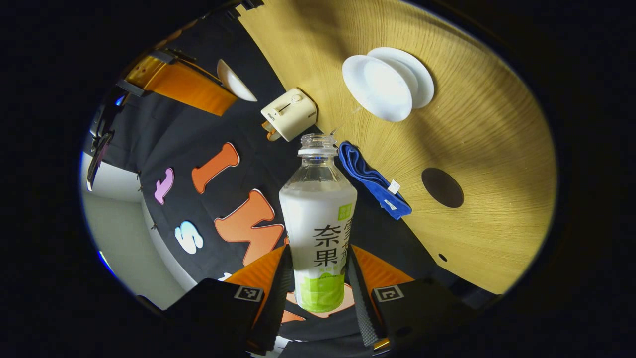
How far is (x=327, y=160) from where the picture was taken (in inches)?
4.32

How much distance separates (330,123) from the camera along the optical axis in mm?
484

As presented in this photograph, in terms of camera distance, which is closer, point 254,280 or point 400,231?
point 254,280

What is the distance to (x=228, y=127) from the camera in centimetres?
57.4

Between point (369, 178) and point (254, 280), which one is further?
point (369, 178)

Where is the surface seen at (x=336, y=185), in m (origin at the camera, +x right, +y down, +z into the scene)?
(0.012, 0.002, 0.102)

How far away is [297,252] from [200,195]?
2.383 feet

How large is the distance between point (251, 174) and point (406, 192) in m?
0.570

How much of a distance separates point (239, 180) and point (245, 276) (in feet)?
1.966

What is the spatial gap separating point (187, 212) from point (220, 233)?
281 millimetres

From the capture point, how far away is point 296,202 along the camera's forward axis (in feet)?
0.316

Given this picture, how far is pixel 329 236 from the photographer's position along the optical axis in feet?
0.326

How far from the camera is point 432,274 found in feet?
1.538

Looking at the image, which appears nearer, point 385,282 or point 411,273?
point 385,282

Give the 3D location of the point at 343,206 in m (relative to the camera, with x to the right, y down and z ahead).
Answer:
(0.016, 0.017, 0.097)

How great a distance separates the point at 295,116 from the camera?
1.424ft

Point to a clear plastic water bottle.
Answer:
(318,219)

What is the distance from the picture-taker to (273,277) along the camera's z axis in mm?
85
